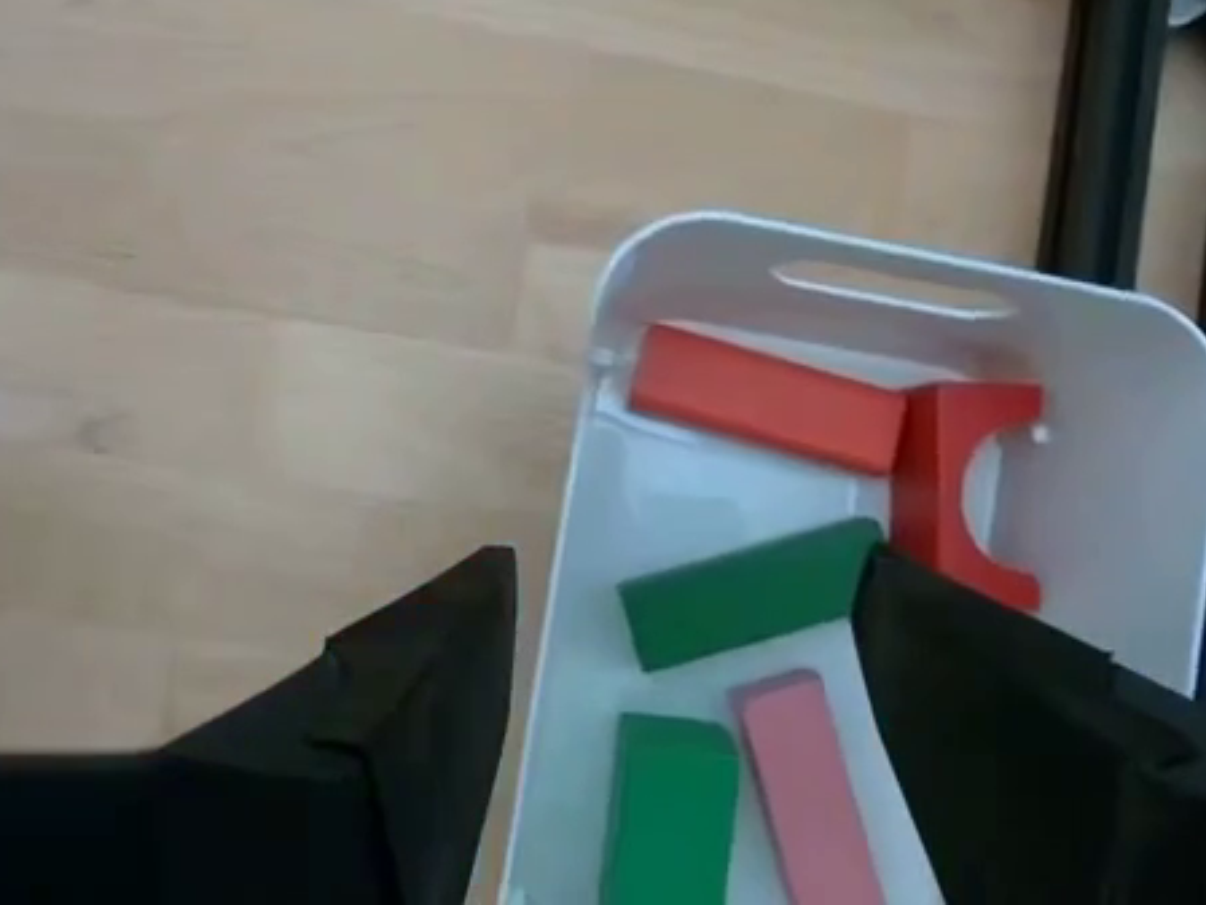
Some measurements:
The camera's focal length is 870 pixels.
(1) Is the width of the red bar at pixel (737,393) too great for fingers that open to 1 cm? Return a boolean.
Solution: True
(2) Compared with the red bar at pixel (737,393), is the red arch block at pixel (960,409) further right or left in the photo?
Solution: Right.
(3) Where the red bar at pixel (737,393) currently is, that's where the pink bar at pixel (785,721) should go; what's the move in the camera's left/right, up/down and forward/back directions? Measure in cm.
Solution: Left: 1.3 cm, then up: 9.0 cm, then forward: 0.4 cm.
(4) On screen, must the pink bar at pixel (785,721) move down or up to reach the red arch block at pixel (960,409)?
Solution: Up.
